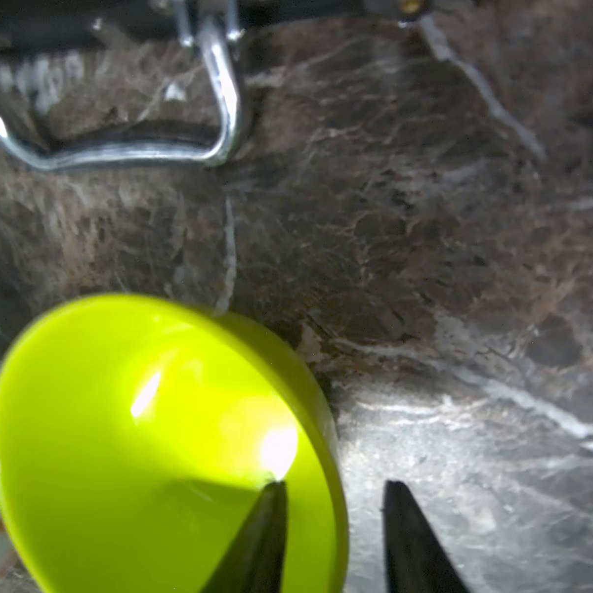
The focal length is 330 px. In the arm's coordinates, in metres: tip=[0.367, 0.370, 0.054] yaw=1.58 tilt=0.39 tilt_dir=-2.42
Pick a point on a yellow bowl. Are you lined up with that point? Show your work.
Yellow bowl: at (155, 408)
Going straight down, the gripper lands at: (357, 426)
Error right in the image ≈ -0.075 m
Error up in the image ≈ 0.006 m
Image right, in the arm's axes = (cos(yaw), sin(yaw)) = (cos(1.58), sin(1.58)) = (-0.009, 1.000)
Image up, in the arm's axes = (-sin(yaw), cos(yaw)) = (-1.000, -0.009)
Move = error right * image right + error up * image up = -0.075 * (-0.009, 1.000) + 0.006 * (-1.000, -0.009) = (-0.005, -0.075) m
Target = tip + move = (0.367, 0.370) + (-0.005, -0.075) = (0.362, 0.295) m
Distance to move = sqrt((-0.005)^2 + (-0.075)^2) = 0.075 m
Lined up (within 0.02 m)? 0.075 >= 0.02, so no
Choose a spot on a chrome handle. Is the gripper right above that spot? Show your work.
Chrome handle: at (105, 151)
Going straight down, the gripper lands at: (357, 426)
Error right in the image ≈ -0.095 m
Error up in the image ≈ 0.097 m
Image right, in the arm's axes = (cos(yaw), sin(yaw)) = (cos(1.58), sin(1.58)) = (-0.009, 1.000)
Image up, in the arm's axes = (-sin(yaw), cos(yaw)) = (-1.000, -0.009)
Move = error right * image right + error up * image up = -0.095 * (-0.009, 1.000) + 0.097 * (-1.000, -0.009) = (-0.096, -0.096) m
Target = tip + move = (0.367, 0.370) + (-0.096, -0.096) = (0.271, 0.274) m
Distance to move = sqrt((-0.096)^2 + (-0.096)^2) = 0.136 m
Lined up (within 0.02 m)? 0.136 >= 0.02, so no
